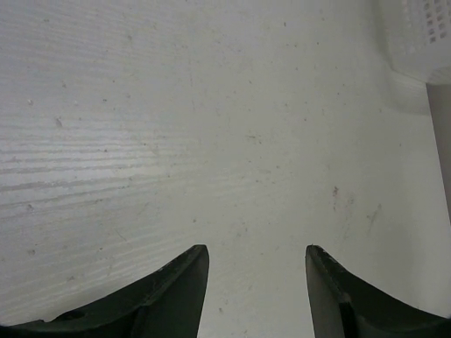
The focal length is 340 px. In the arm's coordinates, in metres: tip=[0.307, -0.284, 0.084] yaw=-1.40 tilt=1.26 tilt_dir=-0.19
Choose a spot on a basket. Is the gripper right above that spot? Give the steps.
Basket: pixel (440, 39)
Spot straight below the gripper: (167, 262)
Offset right in the picture ≈ 0.306 m
Offset up in the picture ≈ 0.288 m
Picture right, in the arm's axes = (cos(yaw), sin(yaw)) = (cos(-1.40), sin(-1.40)) = (0.170, -0.985)
Picture up, in the arm's axes = (-sin(yaw), cos(yaw)) = (0.985, 0.170)
Move = offset right · picture right + offset up · picture up = 0.306 · (0.170, -0.985) + 0.288 · (0.985, 0.170) = (0.336, -0.252) m
Goal = tip + move = (0.307, -0.284) + (0.336, -0.252) = (0.643, -0.536) m
Length of the move = √(0.336² + (-0.252)²) = 0.420 m
Lined up (within 0.02 m)? 0.420 ≥ 0.02, so no
